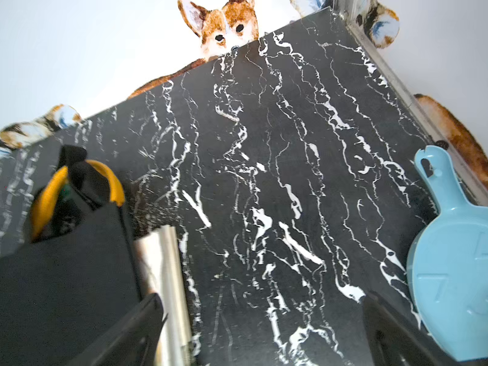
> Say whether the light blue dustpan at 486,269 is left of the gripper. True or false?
false
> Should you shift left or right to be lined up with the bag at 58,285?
left
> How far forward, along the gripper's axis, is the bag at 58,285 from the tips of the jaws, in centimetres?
about 14.1 centimetres
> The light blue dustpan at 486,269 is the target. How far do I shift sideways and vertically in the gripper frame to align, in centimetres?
23.8 centimetres to the right, 8.4 centimetres down
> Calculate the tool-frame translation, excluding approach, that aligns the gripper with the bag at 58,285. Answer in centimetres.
30.1 centimetres to the left, 16.6 centimetres down
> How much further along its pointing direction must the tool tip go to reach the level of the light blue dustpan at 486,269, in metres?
about 0.098 metres
